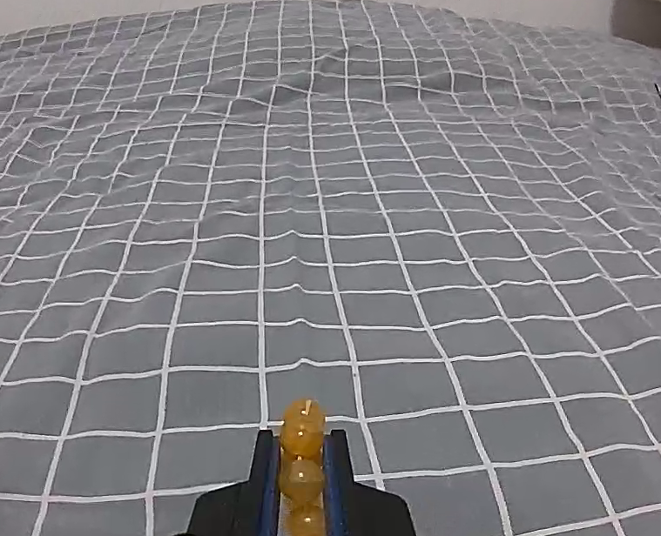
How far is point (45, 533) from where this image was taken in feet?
0.587

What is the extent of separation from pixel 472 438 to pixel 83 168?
0.469 m

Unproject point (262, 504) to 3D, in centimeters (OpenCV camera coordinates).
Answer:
(-1.1, 4.0, 8.4)

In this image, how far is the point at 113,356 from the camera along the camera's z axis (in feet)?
0.903

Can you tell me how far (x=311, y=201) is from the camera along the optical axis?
45.3cm

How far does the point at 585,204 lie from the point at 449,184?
13.2 centimetres

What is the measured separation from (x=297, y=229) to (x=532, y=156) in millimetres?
303

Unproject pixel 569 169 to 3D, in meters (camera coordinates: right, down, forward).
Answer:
(0.257, -0.110, 0.532)

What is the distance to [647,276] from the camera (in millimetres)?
357

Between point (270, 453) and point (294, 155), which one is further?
point (294, 155)

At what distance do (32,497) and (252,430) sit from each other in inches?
4.24

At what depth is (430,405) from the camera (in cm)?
25.2

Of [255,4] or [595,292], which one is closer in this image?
[595,292]

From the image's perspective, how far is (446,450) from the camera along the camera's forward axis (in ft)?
0.748

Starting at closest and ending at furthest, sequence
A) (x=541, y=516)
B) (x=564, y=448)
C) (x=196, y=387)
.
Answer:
(x=541, y=516)
(x=564, y=448)
(x=196, y=387)

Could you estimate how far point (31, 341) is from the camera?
11.18 inches

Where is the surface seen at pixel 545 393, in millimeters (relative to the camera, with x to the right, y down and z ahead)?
(112, 63, 257)

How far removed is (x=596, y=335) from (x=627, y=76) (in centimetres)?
69.8

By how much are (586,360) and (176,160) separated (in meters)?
0.420

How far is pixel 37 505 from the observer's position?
0.623ft

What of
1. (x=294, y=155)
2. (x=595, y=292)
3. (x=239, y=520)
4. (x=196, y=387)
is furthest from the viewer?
(x=294, y=155)

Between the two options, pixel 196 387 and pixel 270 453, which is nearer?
pixel 270 453

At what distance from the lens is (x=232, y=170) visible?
50.5 cm
